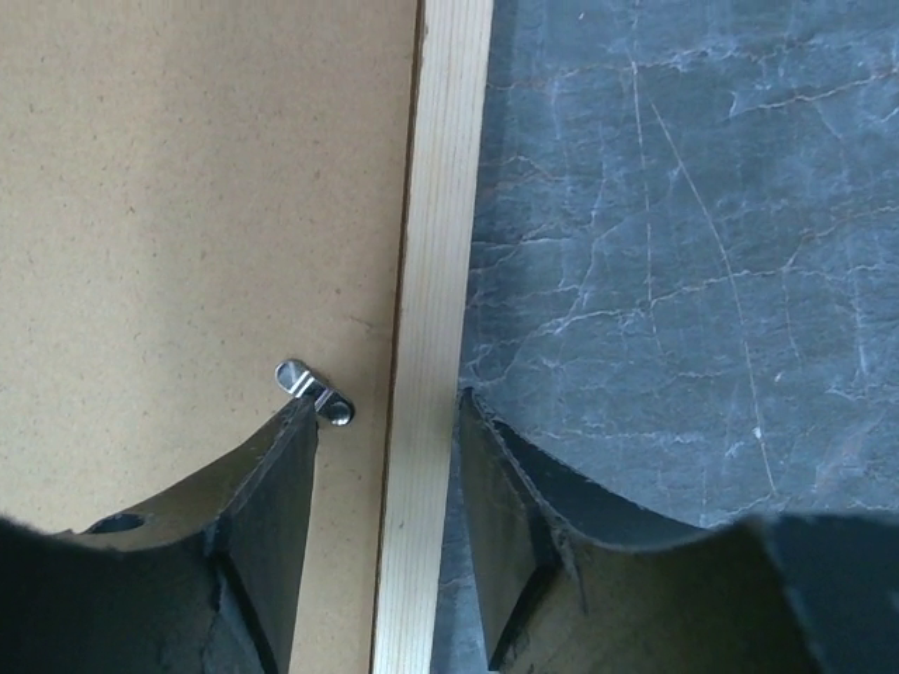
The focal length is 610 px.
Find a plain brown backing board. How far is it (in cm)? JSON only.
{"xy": [104, 181], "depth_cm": 14.8}
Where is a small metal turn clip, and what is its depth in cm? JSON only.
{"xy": [298, 379], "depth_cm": 15.7}
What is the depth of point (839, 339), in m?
0.166
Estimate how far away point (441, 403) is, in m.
0.157
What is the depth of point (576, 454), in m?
0.169
